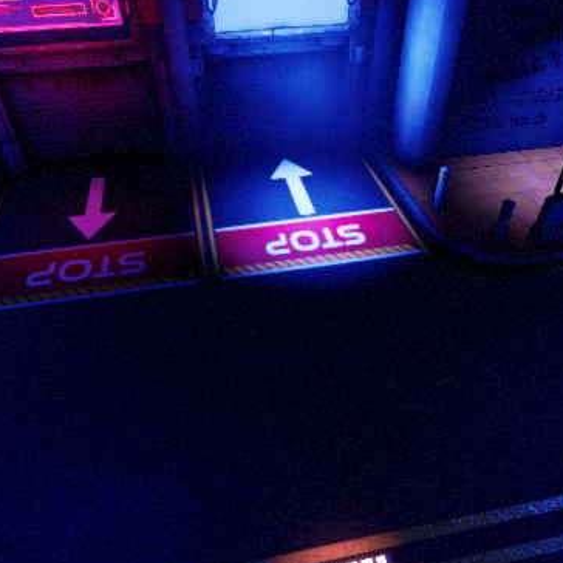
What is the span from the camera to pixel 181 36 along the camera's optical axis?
1214 centimetres

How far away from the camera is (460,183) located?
41.7ft

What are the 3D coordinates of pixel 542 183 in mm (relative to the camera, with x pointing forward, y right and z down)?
(12617, 6600, -2438)

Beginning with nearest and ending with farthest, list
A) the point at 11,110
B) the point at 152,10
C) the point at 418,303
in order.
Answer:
1. the point at 418,303
2. the point at 152,10
3. the point at 11,110

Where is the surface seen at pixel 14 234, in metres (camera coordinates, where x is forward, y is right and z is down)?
(11.67, -6.18, -1.05)

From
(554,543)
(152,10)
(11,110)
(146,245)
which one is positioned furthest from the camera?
(11,110)

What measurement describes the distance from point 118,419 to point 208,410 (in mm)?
1396

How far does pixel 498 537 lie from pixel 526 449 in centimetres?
150

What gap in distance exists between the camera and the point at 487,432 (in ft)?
24.0

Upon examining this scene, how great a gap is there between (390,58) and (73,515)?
12.7m

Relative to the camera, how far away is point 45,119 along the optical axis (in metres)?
13.6

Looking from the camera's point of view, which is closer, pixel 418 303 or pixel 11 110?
pixel 418 303

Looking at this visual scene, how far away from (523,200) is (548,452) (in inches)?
273

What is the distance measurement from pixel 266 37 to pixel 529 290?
8.66 metres

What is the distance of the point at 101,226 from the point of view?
11.8 meters

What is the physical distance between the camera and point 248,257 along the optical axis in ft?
35.4

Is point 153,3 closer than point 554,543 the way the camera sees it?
No

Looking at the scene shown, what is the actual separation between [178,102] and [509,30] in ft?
26.7

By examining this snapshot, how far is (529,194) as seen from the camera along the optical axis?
40.1 feet

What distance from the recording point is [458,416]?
755cm

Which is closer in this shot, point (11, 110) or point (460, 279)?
point (460, 279)

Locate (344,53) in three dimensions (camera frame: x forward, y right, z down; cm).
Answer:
(1396, 173, -617)

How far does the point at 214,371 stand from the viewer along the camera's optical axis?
8.35 m
